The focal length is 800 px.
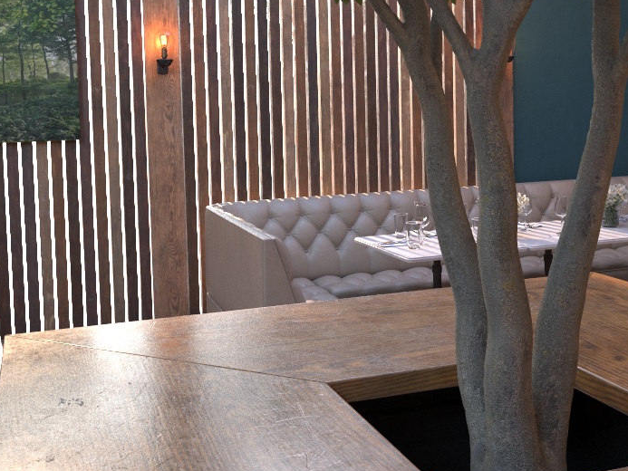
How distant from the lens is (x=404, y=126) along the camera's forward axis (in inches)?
247

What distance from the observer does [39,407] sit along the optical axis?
1552 millimetres

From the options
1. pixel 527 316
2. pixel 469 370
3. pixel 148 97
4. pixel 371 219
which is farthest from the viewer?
pixel 371 219

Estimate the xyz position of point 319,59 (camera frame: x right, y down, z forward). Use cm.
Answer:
(4, -133, 598)

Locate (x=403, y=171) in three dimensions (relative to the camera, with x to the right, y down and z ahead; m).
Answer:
(0.71, -0.51, 6.34)

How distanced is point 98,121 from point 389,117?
2.23 meters

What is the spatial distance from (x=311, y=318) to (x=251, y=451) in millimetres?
804

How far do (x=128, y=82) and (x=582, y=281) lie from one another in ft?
15.0

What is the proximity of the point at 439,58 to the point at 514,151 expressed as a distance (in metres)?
5.34

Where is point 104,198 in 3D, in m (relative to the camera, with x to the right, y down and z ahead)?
(-1.47, -0.26, 5.60)

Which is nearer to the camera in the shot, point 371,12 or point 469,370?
point 469,370

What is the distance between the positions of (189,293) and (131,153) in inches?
43.8

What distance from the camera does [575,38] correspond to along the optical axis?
6744 mm

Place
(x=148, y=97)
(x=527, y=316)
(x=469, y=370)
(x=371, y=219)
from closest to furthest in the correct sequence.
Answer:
(x=527, y=316) < (x=469, y=370) < (x=148, y=97) < (x=371, y=219)

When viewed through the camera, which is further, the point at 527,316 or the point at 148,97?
the point at 148,97

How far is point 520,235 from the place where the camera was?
17.2 ft

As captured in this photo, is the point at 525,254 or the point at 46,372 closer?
the point at 46,372

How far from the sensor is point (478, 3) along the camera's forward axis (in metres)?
6.35

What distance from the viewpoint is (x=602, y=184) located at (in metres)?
1.45

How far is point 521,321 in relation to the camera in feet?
4.50

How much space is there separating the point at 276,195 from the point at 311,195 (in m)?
0.27

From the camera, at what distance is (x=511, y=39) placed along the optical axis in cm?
124

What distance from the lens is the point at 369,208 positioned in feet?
19.8
